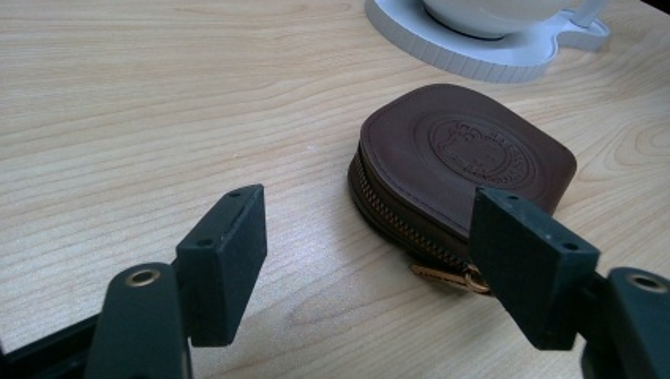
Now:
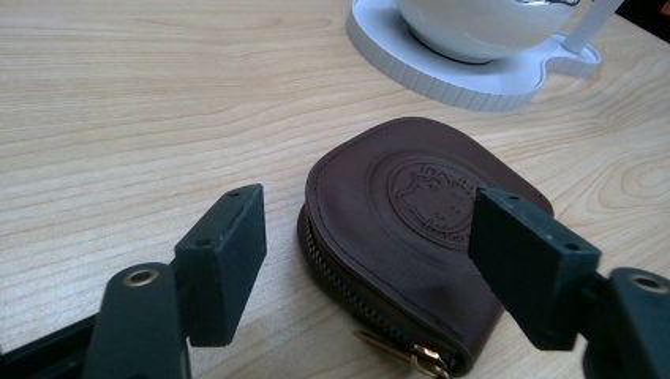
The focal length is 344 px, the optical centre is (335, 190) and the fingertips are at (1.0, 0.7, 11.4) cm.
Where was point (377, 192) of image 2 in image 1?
[421, 143]
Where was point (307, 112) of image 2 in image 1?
[340, 87]
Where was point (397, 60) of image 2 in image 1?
[418, 38]
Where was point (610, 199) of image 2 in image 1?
[626, 158]
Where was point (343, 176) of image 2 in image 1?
[390, 131]
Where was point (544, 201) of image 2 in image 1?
[568, 156]
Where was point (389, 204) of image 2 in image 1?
[433, 153]
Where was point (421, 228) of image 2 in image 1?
[463, 171]
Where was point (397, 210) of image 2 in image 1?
[441, 158]
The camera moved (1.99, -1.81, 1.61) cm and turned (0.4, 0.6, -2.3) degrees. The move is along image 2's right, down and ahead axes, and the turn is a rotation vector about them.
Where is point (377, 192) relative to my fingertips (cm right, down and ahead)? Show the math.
Same point in image 1: (421, 143)
Lens distortion: small
Corrected for the turn = (421, 143) rotated by (-0.4, -0.6, 2.3) degrees = (419, 149)
Parallax in y = 149 - 192 = -43 px
Pixels from centre = 149 - 190 = -41 px
Depth = (focal length * move down - pixels from centre * move ahead) / parallax = (344 * (-1.81) - (-41) * 1.61) / (-43) = (-622.64 - (-66.01)) / (-43) = -556.63 / (-43) = 12.9 cm
Right of the camera = (x - centre x) * depth / focal length = (377 - 335) * 12.9 / 344 = 1.6 cm
Down from the camera = (y - centre y) * depth / focal length = (192 - 190) * 12.9 / 344 = 0.1 cm
From the fingertips = (right, down, depth) - fingertips = (1.6, 0.1, 12.9) - (1.0, 0.7, 11.4) = (0.6, -0.6, 1.5) cm
Between the fingers? no
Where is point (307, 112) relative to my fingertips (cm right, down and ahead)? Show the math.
Same point in image 1: (340, 87)
Lens distortion: small
Corrected for the turn = (340, 87) rotated by (-0.4, -0.6, 2.3) degrees = (340, 90)
Parallax in x = 340 - 307 = 33 px
Pixels from centre = 340 - 335 = 5 px
Depth = (focal length * move right - pixels from centre * move ahead) / parallax = (344 * 1.99 - 5 * 1.61) / 33 = (684.56 - 8.05) / 33 = 676.51 / 33 = 20.5 cm
Right of the camera = (x - centre x) * depth / focal length = (307 - 335) * 20.5 / 344 = -1.7 cm
Down from the camera = (y - centre y) * depth / focal length = (112 - 190) * 20.5 / 344 = -4.6 cm
From the fingertips = (right, down, depth) - fingertips = (-1.7, -4.6, 20.5) - (1.0, 0.7, 11.4) = (-2.7, -5.3, 9.1) cm
Between the fingers? no
